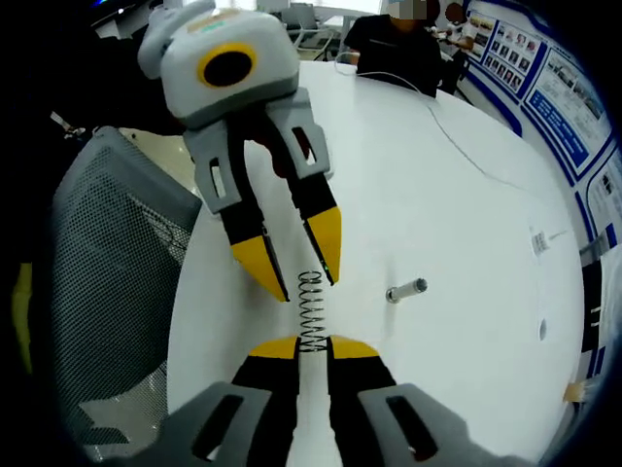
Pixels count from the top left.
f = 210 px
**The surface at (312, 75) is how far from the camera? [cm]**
Approximately 38.4 cm

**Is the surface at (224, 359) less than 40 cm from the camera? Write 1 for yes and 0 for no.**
1

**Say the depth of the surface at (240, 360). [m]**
Approximately 0.165 m

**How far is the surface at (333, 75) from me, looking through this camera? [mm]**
Approximately 389 mm

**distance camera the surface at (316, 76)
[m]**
Approximately 0.383 m

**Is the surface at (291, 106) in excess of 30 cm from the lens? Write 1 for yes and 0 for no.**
0

